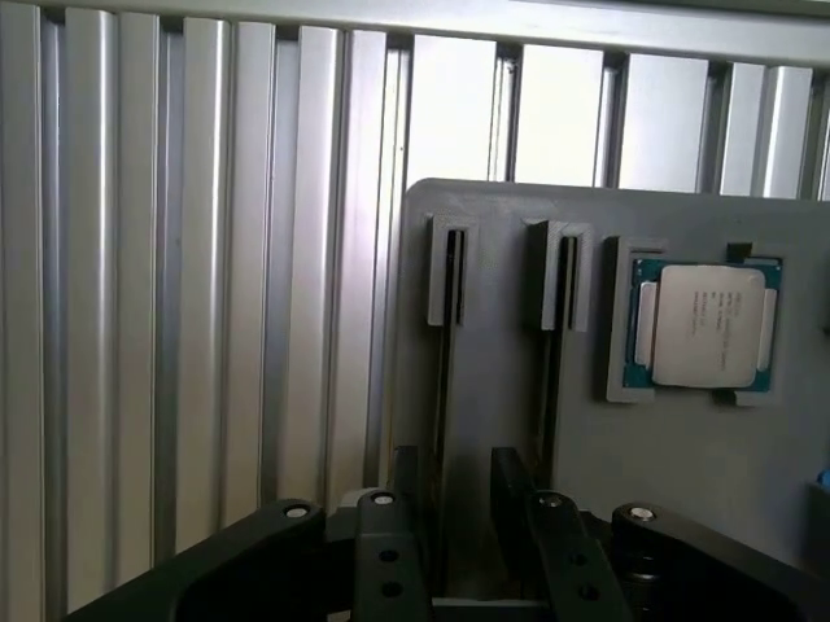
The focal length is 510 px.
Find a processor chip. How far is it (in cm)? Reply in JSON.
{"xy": [702, 324], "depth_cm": 17.4}
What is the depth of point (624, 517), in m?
0.101
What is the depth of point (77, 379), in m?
0.188
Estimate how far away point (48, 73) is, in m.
0.180
